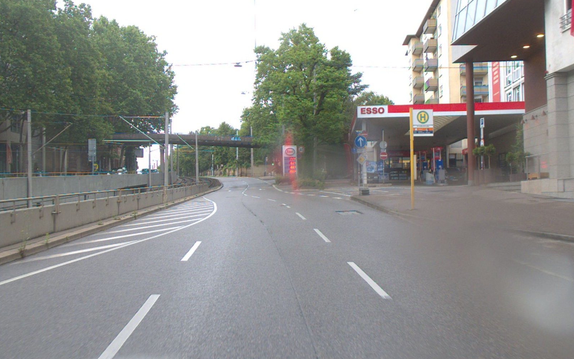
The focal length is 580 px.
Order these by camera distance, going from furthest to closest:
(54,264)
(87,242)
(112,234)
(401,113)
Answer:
(401,113) → (112,234) → (87,242) → (54,264)

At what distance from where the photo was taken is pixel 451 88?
76.1m

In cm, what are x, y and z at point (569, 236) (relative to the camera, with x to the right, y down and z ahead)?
(613, 117, 1270)

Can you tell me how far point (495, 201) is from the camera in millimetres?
20135

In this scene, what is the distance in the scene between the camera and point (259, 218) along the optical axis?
19686mm

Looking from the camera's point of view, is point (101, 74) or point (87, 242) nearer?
point (87, 242)

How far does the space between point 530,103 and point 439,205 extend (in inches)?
552

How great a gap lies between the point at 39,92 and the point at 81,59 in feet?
19.8

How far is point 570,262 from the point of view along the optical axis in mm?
10044

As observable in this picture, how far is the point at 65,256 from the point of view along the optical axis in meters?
10.6

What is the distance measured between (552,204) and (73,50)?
51032mm

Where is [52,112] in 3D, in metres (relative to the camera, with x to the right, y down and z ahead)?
(-23.12, -6.31, 56.50)

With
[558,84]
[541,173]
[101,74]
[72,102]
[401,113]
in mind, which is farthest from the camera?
[101,74]

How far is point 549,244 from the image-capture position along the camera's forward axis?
12.0 m

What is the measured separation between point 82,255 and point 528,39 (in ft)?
79.4

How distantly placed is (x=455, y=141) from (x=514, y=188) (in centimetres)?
5256

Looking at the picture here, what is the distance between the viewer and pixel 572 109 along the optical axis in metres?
21.1

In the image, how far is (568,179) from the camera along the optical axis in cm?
2066

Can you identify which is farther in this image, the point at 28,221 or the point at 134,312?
the point at 28,221

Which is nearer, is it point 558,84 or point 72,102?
point 558,84

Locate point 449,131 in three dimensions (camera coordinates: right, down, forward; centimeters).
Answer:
(1758, -497, 6288)

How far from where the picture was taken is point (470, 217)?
54.9 ft

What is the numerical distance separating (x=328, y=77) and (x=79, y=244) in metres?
35.4
